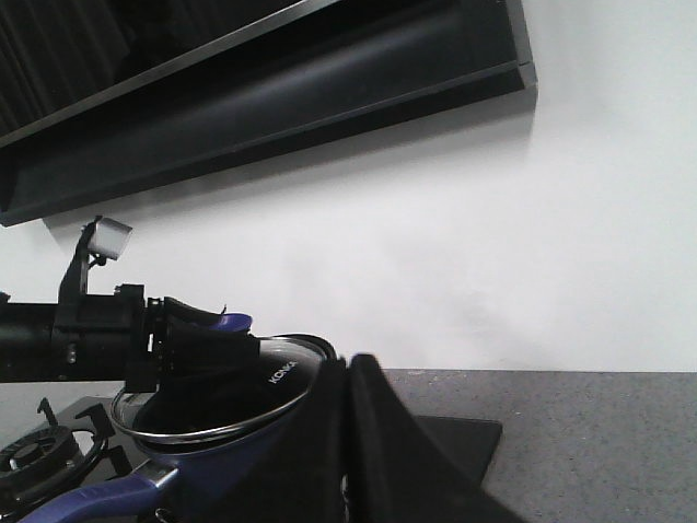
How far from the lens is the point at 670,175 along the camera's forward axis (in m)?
0.48

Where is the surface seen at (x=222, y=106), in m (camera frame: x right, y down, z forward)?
(-0.147, -0.181, 0.626)

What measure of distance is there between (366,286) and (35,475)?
45.9 cm

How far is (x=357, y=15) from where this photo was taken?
51.8cm

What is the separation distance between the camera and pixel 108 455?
2.299 feet

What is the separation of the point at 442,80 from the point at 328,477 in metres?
0.47

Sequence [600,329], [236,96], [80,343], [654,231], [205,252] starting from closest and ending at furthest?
[80,343] < [654,231] < [600,329] < [236,96] < [205,252]

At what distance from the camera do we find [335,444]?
74 millimetres

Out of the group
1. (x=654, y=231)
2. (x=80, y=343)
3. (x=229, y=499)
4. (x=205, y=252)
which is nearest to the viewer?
(x=229, y=499)

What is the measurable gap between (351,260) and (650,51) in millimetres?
381

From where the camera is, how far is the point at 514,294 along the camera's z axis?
0.59 m

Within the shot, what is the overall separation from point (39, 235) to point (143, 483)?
78.8 cm

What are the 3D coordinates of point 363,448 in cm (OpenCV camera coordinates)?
(0.2, 2.6, 7.5)

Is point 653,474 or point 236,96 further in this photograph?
point 236,96

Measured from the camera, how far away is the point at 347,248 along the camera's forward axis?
673 mm

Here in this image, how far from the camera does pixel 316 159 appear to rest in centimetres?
64.6

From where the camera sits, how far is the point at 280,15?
0.53 m

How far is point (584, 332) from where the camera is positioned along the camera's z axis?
57.0 cm

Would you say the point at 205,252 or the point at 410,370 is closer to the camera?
the point at 410,370

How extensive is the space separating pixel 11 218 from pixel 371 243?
2.095 feet

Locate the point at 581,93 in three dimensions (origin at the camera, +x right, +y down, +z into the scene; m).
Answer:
(0.212, -0.153, 0.486)

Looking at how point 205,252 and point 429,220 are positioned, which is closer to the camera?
point 429,220

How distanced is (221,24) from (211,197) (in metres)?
0.24
